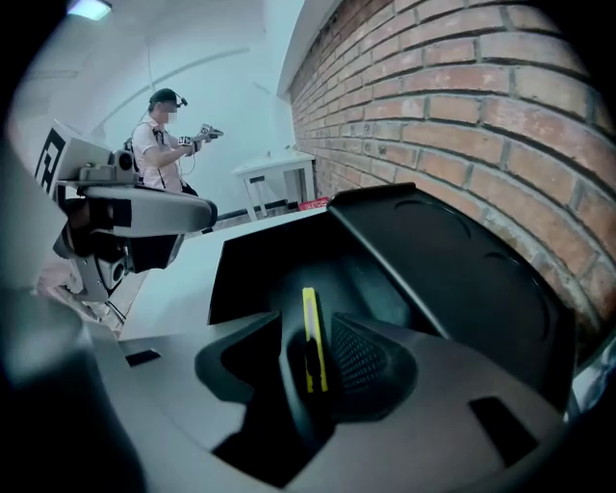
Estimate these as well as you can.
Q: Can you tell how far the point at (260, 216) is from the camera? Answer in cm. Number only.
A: 185.0
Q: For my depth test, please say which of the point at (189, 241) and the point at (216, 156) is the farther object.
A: point at (216, 156)
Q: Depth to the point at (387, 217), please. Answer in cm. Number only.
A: 12.6
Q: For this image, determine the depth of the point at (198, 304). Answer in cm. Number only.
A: 16.3
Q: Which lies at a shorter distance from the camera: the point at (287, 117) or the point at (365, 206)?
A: point at (365, 206)
